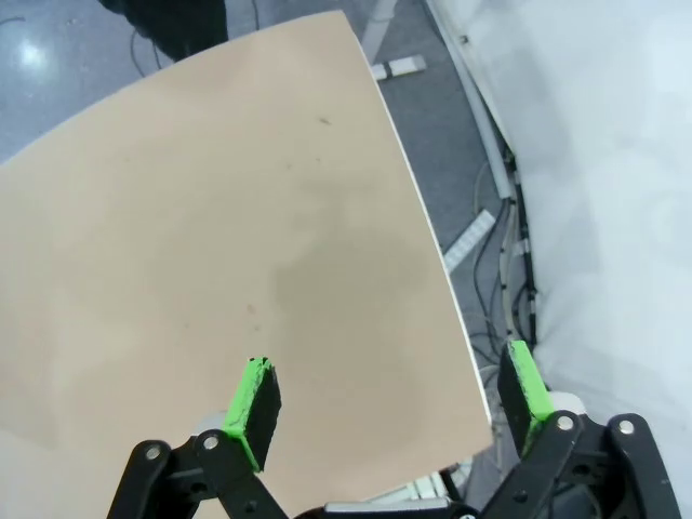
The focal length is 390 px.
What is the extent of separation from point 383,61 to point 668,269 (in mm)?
1107

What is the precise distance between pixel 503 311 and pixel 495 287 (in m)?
0.09

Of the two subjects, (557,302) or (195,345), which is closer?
(195,345)

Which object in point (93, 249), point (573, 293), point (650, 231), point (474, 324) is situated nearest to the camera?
point (93, 249)

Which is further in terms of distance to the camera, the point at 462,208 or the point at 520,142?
the point at 462,208

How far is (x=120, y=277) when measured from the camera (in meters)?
0.40

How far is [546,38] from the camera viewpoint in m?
0.84

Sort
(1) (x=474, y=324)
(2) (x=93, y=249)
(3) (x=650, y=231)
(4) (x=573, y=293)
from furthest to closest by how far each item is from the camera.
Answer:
1. (1) (x=474, y=324)
2. (4) (x=573, y=293)
3. (3) (x=650, y=231)
4. (2) (x=93, y=249)

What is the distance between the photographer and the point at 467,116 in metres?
1.29

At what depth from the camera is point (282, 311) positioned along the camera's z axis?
0.42 metres

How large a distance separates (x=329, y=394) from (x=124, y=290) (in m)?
0.27

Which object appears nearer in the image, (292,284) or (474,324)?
(292,284)

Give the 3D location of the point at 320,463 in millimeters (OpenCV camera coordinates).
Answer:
(-32, 242, 442)

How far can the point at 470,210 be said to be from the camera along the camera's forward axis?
4.282ft

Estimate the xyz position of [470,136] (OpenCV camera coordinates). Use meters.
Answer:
(0.441, -0.464, 1.292)

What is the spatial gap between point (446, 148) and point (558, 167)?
1.355 ft

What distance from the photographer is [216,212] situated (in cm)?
40.7

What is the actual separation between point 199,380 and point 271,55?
1.260 ft

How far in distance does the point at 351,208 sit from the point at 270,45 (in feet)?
0.71

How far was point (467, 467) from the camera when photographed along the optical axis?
1260mm

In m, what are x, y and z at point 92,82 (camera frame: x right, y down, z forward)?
(-0.981, -0.712, 1.165)

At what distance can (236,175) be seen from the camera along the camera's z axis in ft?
1.33

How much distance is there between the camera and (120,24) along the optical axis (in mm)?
1160
